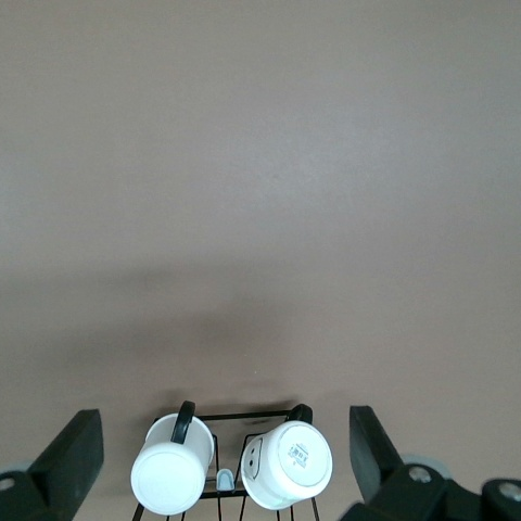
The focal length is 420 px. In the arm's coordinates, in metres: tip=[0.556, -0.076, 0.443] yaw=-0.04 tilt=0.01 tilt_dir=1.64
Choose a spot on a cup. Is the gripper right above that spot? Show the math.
Cup: pixel (170, 466)
Where the gripper would land: (244, 269)
Offset right in the image ≈ -0.087 m
Offset up in the image ≈ -0.209 m
Image right, in the arm's axes = (cos(yaw), sin(yaw)) = (cos(-0.04), sin(-0.04)) = (0.999, -0.040)
Image up, in the arm's axes = (-sin(yaw), cos(yaw)) = (0.040, 0.999)
Move = offset right × image right + offset up × image up = -0.087 × (0.999, -0.040) + (-0.209) × (0.040, 0.999) = (-0.095, -0.205) m
New position = tip + move = (0.556, -0.076) + (-0.095, -0.205) = (0.461, -0.281) m
Distance to move = √((-0.095)² + (-0.205)²) = 0.226 m
Lined up (within 0.02 m)? 0.226 ≥ 0.02, so no
